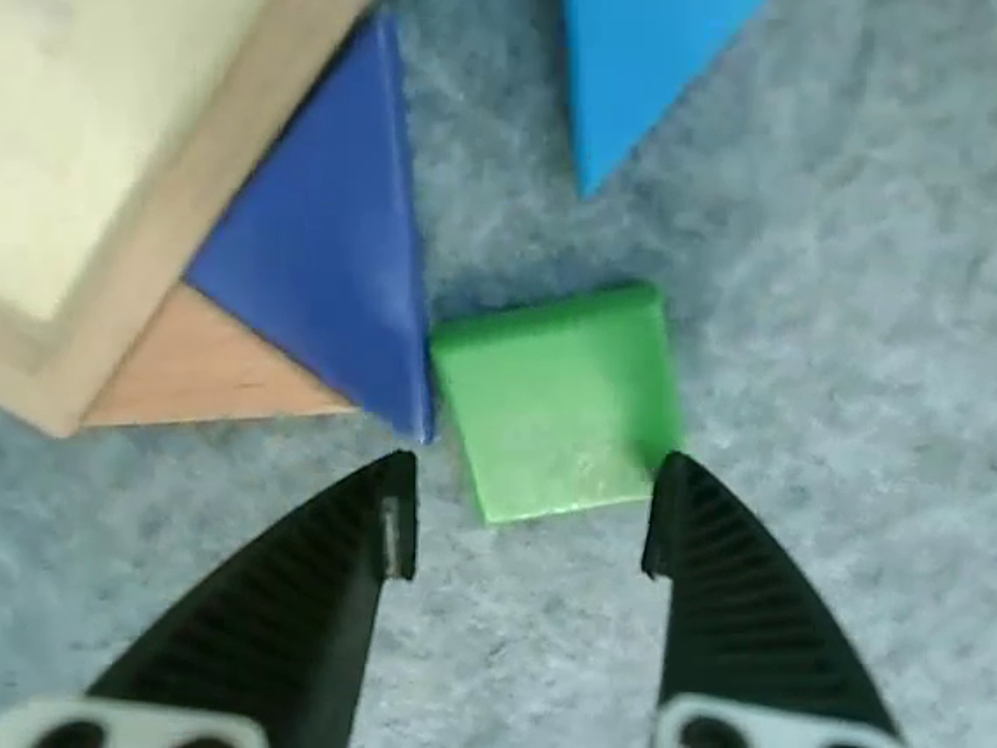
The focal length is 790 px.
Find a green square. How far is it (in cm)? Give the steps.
Pixel: (563, 403)
Endpoints: (455, 423), (673, 386)
Size in the image = √((673 - 455)² + (423 - 386)²) = 221 px
True size ≈ 3.4 cm
Distance from the camera = focal length · true size / size in the image = 790 · 3.4 / 221 = 12.2 cm
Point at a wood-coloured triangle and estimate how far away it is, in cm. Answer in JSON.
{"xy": [212, 377], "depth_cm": 12.3}
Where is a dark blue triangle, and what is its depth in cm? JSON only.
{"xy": [328, 249], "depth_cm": 11.3}
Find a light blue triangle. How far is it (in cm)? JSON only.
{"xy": [642, 13], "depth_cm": 9.7}
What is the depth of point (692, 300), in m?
0.12
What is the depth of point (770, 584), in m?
0.09
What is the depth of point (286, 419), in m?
0.14
